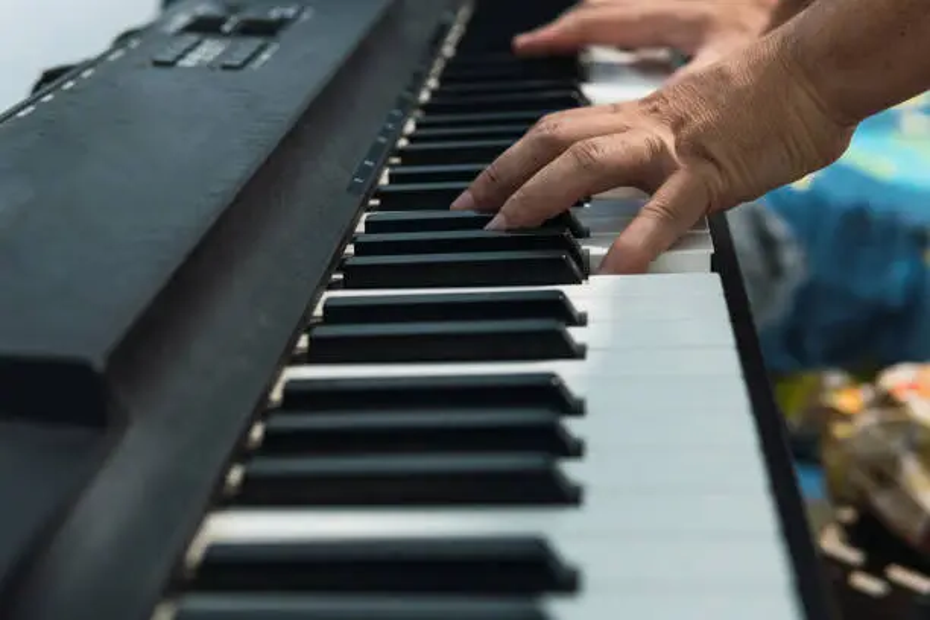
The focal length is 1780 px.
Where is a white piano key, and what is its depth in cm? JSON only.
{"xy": [558, 529], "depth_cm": 44.2}
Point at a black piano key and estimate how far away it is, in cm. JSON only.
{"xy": [389, 567], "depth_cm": 43.4}
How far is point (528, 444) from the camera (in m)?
0.47
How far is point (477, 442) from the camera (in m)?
0.47
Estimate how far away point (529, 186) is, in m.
0.58
